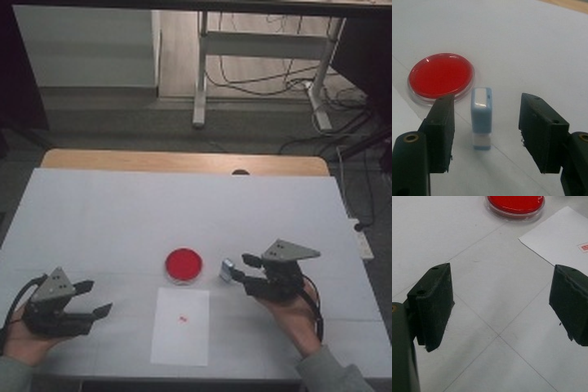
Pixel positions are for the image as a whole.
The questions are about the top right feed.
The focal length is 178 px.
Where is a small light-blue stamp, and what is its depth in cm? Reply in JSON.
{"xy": [481, 117], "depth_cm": 12.5}
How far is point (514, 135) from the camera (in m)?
0.17
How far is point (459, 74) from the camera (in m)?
0.21
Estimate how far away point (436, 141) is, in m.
0.07
